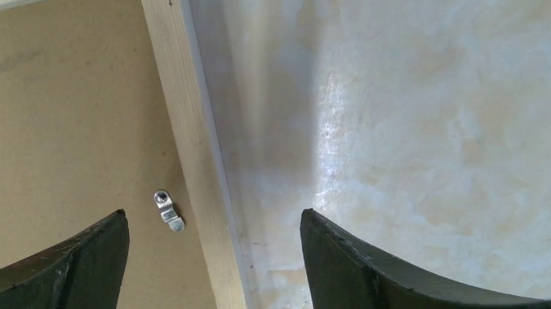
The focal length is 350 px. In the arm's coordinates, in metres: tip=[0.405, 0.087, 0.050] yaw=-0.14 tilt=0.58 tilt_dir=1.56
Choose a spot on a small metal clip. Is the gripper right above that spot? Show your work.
Small metal clip: pixel (168, 211)
Where the gripper would land: (217, 204)
Offset right in the picture: about -0.027 m
Offset up in the picture: about -0.012 m
Picture right, in the arm's axes = (cos(yaw), sin(yaw)) = (cos(-0.14), sin(-0.14)) = (0.990, -0.140)
Picture up, in the arm's axes = (-sin(yaw), cos(yaw)) = (0.140, 0.990)
Move = offset right * picture right + offset up * picture up = -0.027 * (0.990, -0.140) + (-0.012) * (0.140, 0.990) = (-0.028, -0.008) m
Goal = tip + move = (0.405, 0.087) + (-0.028, -0.008) = (0.377, 0.079) m
Length of the move = sqrt((-0.028)^2 + (-0.008)^2) = 0.029 m
Lined up (within 0.02 m)? 0.029 >= 0.02, so no
